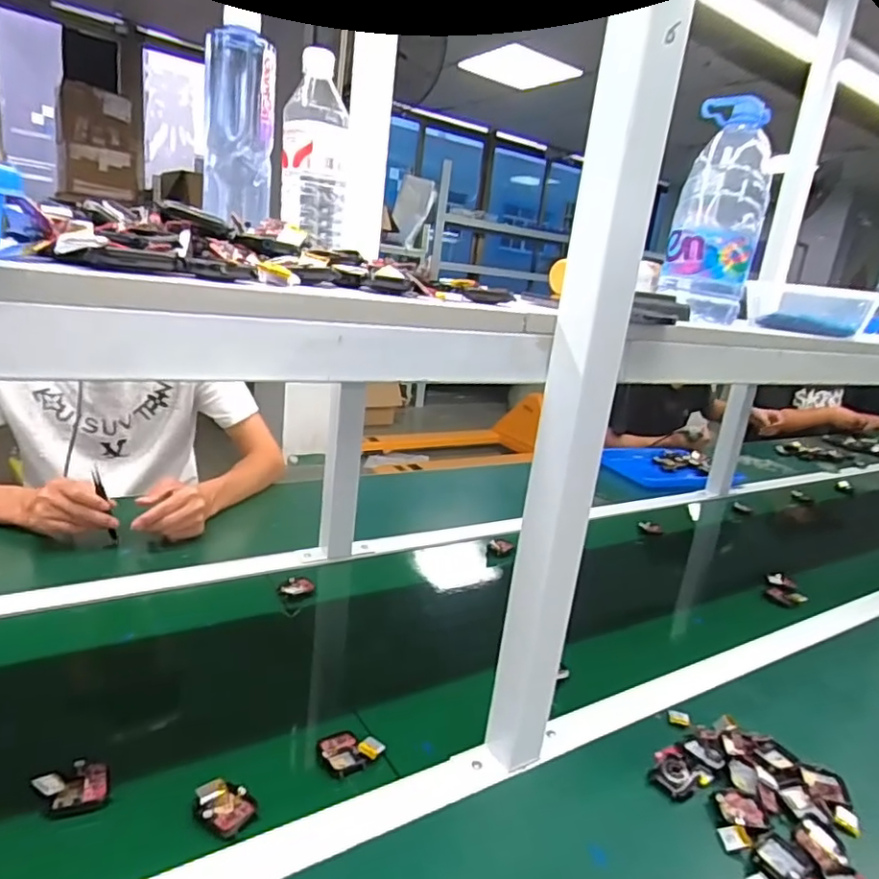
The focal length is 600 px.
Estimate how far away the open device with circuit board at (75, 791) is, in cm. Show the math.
Endpoints: (30, 785), (111, 785)
Actual size: about 6.5 cm
Apparent size = 111 - 30 = 81 px
Depth = focal length * actual size / apparent size = 600 * 6.5 / 81 = 48.1 cm
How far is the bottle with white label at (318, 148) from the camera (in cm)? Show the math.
Endpoints: (320, 46), (312, 242)
Actual size: about 21.1 cm
Apparent size = sqrt((320 - 312)^2 + (242 - 46)^2) = 196 px
Depth = focal length * actual size / apparent size = 600 * 21.1 / 196 = 64.6 cm
